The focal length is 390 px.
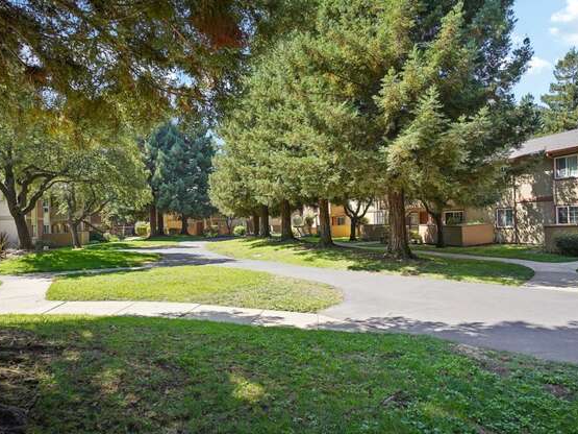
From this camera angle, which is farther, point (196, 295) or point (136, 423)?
point (196, 295)

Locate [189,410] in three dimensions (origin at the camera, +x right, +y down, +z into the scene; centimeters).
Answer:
(-82, 159, 324)

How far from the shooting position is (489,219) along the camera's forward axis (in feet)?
86.4

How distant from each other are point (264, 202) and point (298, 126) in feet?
29.3

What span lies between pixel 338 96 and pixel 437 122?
4730 mm

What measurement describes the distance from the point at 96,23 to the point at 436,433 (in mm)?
4969

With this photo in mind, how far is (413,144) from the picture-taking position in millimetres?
11594

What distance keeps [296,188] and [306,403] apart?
56.8 feet

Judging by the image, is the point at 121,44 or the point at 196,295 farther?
the point at 196,295

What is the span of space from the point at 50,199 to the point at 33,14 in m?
37.2

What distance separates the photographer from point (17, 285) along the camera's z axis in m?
11.4

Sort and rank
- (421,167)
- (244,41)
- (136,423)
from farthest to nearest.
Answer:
(421,167) > (244,41) > (136,423)

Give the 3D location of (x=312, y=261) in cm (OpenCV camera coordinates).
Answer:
(106, 195, 1739)

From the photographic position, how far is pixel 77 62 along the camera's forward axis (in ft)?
15.4

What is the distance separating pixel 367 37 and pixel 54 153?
1501cm

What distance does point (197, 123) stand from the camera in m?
5.22

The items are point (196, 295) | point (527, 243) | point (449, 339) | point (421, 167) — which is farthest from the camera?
point (527, 243)

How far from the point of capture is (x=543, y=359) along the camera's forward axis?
487 cm

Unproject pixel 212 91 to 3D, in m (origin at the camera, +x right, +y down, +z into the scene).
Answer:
(-0.94, -1.56, 4.90)

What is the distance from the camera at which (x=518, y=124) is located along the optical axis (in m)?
14.6

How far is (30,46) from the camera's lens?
14.4 feet

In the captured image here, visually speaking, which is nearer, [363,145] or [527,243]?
[363,145]

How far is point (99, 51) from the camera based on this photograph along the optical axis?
4572 mm
